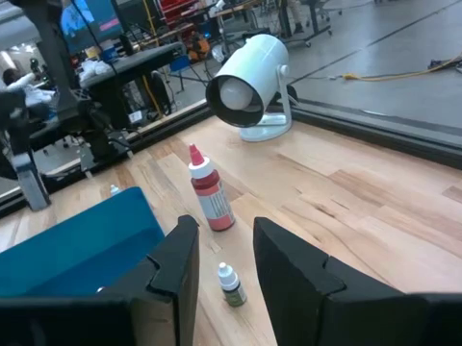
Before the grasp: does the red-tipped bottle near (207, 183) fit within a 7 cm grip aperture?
Yep.

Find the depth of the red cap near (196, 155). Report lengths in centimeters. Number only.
36.6

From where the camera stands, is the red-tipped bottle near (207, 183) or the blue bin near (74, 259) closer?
red-tipped bottle

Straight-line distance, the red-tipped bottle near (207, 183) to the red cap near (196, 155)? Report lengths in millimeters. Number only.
35

